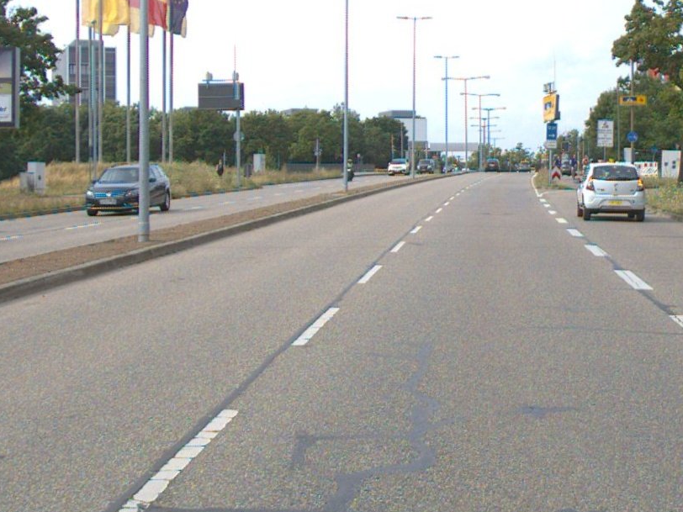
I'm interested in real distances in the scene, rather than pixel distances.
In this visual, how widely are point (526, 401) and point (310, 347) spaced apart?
2981 mm

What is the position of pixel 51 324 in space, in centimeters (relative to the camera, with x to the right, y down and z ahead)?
(-273, 60, 1337)

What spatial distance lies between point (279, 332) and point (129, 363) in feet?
7.16

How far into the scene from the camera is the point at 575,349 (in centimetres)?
1139

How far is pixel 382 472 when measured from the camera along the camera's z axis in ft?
22.9

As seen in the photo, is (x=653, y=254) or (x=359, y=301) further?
(x=653, y=254)

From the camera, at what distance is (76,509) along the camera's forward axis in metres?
6.39

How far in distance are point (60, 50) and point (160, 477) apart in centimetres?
7517

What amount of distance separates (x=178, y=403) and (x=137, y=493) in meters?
2.50

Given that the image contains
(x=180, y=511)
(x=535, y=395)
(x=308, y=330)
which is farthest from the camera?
(x=308, y=330)

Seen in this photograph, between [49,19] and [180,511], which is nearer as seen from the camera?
[180,511]

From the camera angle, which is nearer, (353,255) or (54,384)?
(54,384)

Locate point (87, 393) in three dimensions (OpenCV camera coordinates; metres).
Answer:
(-1.69, 0.87, 9.42)

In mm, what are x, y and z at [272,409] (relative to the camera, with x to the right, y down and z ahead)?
(-426, 927, 8811)

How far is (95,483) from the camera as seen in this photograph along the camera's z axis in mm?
6774

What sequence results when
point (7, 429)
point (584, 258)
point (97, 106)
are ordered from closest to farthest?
point (7, 429)
point (584, 258)
point (97, 106)

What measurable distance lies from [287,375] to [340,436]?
225 cm

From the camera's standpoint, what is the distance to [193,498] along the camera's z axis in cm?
664

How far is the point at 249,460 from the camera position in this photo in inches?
292

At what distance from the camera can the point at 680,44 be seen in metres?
53.8

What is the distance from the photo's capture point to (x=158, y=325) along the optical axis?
13.2m

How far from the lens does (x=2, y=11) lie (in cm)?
7857

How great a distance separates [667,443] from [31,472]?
341 cm
